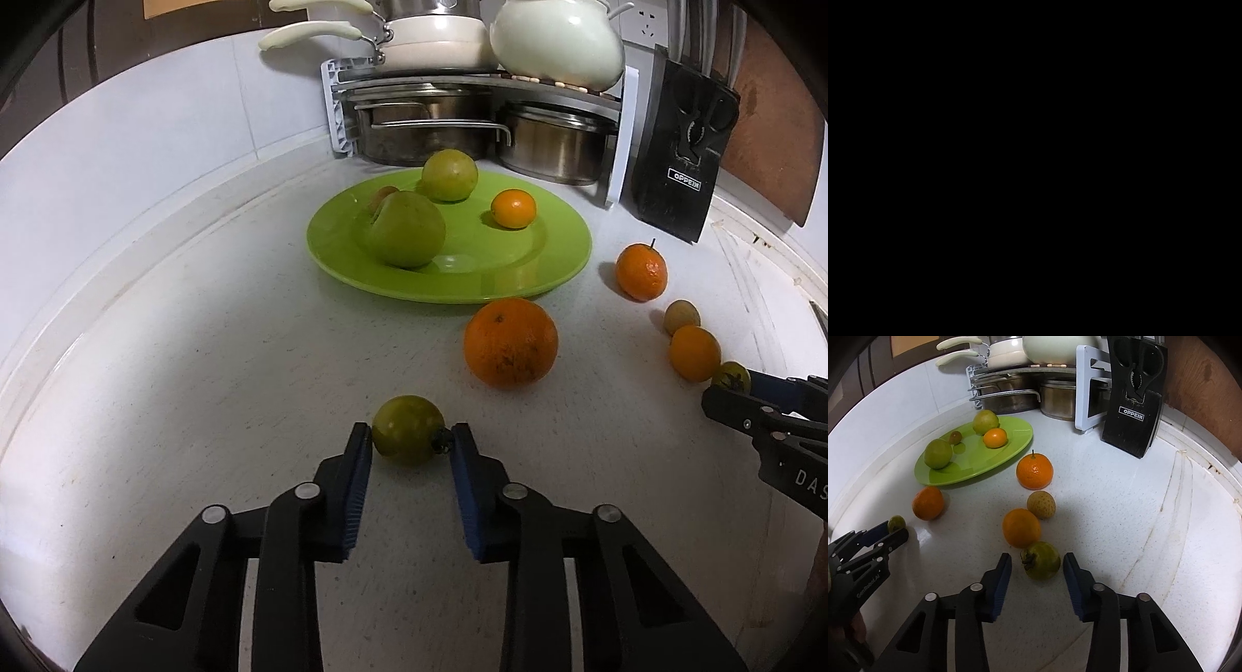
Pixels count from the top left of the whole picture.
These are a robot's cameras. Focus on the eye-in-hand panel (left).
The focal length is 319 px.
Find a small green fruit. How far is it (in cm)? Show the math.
Position in the image: (406, 429)
Edge pixels: (401, 464), (412, 395)
Apparent span = √((412 - 401)² + (464 - 395)²) = 70 px
Actual span ≈ 2.6 cm
Distance = focal length · actual span / apparent span = 319 · 2.6 / 70 = 11.8 cm
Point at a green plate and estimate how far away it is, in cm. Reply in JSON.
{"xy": [517, 279], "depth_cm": 17.5}
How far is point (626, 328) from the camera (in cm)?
16.6
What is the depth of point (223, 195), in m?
0.313
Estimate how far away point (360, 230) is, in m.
0.237
